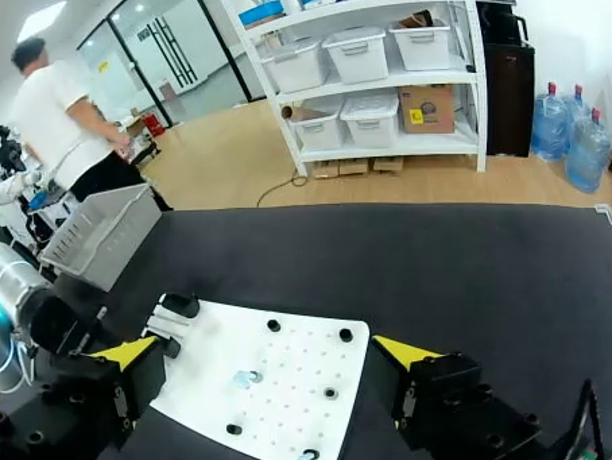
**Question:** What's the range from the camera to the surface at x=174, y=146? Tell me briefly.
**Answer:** 331.6 cm, roughly.

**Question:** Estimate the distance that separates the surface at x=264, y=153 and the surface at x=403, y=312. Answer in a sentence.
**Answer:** I get 221.0 cm.

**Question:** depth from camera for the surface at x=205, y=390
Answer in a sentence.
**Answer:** That's 26.1 cm.

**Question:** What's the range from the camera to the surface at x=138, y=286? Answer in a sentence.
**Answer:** I'd estimate 42.7 cm.

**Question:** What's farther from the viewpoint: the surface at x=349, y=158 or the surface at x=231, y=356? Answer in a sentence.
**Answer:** My answer is the surface at x=349, y=158.

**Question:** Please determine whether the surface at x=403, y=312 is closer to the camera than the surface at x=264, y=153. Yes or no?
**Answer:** Yes.

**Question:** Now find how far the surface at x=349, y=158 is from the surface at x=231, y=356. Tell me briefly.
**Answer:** roughly 165.7 cm

